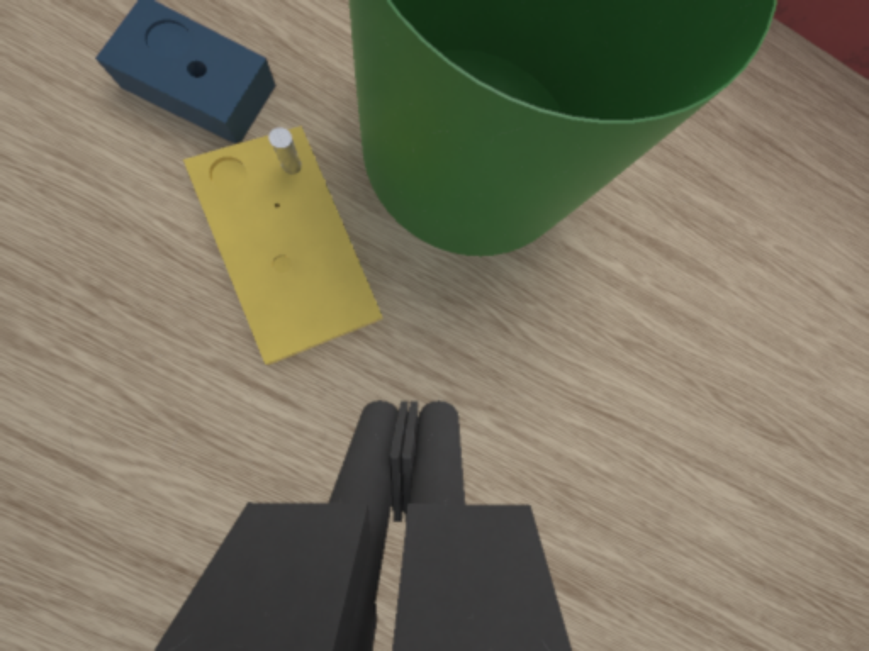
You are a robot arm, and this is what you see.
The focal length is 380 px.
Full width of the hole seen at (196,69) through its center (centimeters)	1.5 cm
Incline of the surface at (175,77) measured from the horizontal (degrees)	0°
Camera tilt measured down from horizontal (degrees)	79°
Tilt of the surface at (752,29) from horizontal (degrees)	90°
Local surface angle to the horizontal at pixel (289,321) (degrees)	0°
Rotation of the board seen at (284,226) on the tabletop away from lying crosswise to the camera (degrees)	66°
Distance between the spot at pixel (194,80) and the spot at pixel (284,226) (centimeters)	13.2 cm
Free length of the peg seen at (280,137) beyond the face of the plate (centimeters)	3.9 cm
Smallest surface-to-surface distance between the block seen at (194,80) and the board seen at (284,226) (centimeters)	0.6 cm
